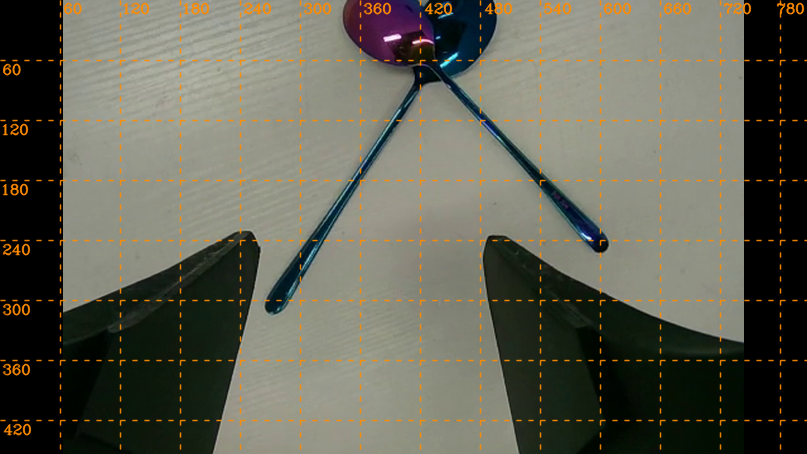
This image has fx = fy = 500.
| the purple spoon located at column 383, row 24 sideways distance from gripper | 0.2 centimeters right. |
